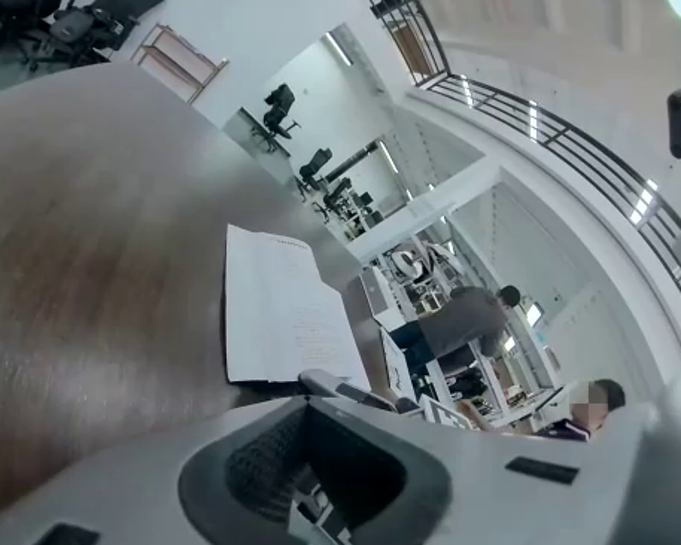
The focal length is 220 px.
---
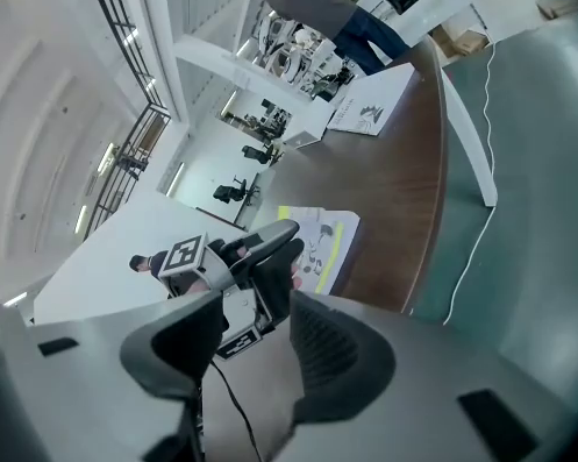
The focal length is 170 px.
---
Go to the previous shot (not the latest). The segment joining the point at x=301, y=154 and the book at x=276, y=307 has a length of 17.1 feet.
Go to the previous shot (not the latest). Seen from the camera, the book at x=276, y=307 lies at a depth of 1.0 feet.
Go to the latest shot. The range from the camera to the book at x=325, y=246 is 1.1 feet.
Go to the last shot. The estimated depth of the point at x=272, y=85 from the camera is 5.5 feet.
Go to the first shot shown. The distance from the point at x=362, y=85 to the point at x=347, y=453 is 18.1 feet.
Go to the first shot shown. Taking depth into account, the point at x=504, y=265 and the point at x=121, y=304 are 16.6 feet apart.
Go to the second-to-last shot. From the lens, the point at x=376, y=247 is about 8.3 feet away.
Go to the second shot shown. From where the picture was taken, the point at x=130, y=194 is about 10.0 feet away.
